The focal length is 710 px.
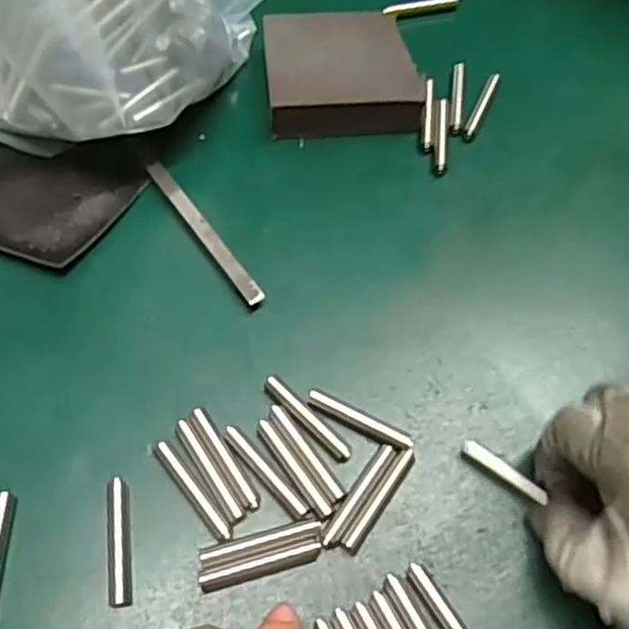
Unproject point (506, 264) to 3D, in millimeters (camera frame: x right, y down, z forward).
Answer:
(94, -24, 349)

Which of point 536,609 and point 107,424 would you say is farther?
point 107,424

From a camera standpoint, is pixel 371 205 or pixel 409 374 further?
pixel 371 205

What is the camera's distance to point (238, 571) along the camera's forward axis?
27.4cm

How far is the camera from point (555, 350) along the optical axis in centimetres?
32.8

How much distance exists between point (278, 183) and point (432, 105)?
0.324 feet

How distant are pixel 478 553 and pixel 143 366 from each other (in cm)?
16.6

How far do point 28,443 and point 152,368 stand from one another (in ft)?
0.20

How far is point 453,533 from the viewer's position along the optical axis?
0.944 feet

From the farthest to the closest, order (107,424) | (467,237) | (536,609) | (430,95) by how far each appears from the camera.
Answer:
1. (430,95)
2. (467,237)
3. (107,424)
4. (536,609)

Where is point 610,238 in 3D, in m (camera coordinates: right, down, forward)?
(0.150, -0.039, 0.361)

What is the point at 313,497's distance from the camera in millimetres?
287

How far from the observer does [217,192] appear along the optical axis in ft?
1.19

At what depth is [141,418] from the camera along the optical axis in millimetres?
310

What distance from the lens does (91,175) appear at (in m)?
0.36

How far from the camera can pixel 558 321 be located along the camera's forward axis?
1.100 ft

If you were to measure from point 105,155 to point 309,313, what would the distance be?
0.14 metres

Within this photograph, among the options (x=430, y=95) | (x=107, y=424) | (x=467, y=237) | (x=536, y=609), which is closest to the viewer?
(x=536, y=609)

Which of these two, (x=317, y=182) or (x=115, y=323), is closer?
(x=115, y=323)

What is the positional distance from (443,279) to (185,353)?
0.13 metres

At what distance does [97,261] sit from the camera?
13.53 inches

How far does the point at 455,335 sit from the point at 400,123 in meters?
0.13

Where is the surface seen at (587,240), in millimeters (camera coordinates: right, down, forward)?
(137, -37, 359)
